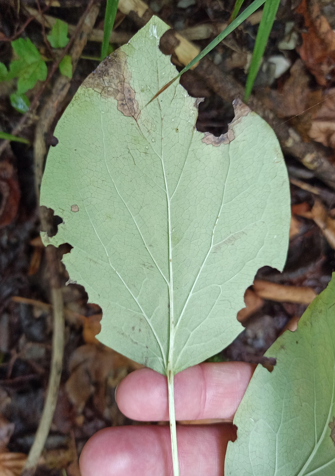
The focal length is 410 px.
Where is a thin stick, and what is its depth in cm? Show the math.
Position in the image: (283, 292)
Edges: (253, 287), (314, 297)
Span in pixels = sqrt((314 - 253)**2 + (297 - 287)**2) = 62 px
Physical span ~ 2.5 cm
Distance = focal length * physical span / span in pixels = 410 * 2.5 / 62 = 16.5 cm
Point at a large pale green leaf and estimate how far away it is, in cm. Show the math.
Position in the image: (164, 208)
Edges: (126, 46), (197, 360)
Span in pixels = sqrt((197 - 126)**2 + (360 - 46)**2) = 322 px
Physical span ~ 9.5 cm
Distance = focal length * physical span / span in pixels = 410 * 9.5 / 322 = 12.1 cm
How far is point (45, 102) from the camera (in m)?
0.157
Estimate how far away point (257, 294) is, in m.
0.169
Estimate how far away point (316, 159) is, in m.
0.155
